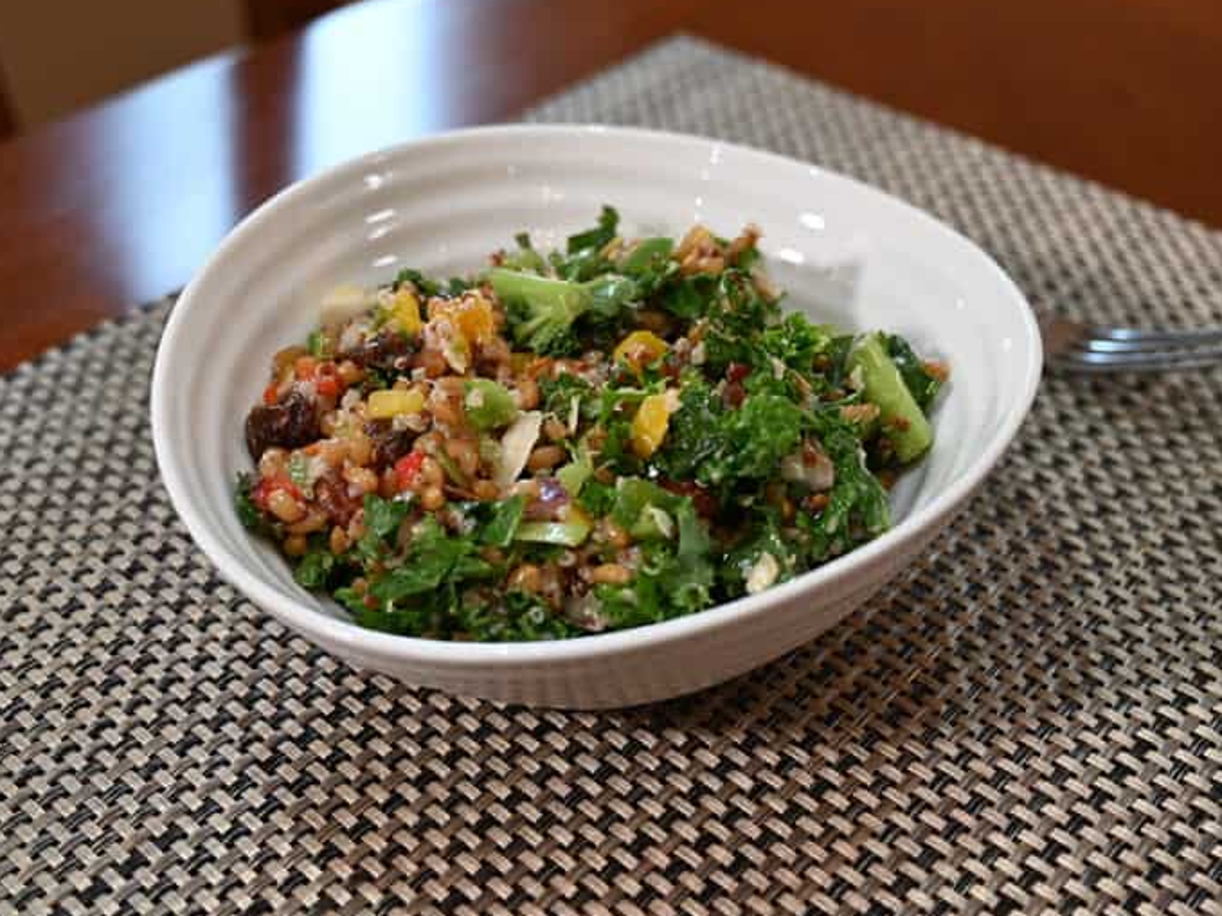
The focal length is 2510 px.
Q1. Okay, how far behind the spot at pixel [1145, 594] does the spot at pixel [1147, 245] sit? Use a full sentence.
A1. Relative to the spot at pixel [1145, 594], the spot at pixel [1147, 245] is further back by 113 mm.

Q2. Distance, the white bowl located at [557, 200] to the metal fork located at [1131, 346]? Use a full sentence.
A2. The segment joining the white bowl located at [557, 200] and the metal fork located at [1131, 346] has a length of 145 mm.

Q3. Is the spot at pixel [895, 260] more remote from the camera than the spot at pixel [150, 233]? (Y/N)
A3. N

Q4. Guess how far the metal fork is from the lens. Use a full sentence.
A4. The estimated depth of the metal fork from the camera is 612 mm.

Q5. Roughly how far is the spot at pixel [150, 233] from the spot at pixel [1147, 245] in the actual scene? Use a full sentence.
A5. As the crow flies, the spot at pixel [150, 233] to the spot at pixel [1147, 245] is 263 mm.

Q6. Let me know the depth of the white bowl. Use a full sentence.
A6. Measured from the camera, the white bowl is 608 mm away.

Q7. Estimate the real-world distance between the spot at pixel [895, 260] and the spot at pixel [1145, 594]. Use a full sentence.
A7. The 3D distance between the spot at pixel [895, 260] and the spot at pixel [1145, 594] comes to 95 mm.

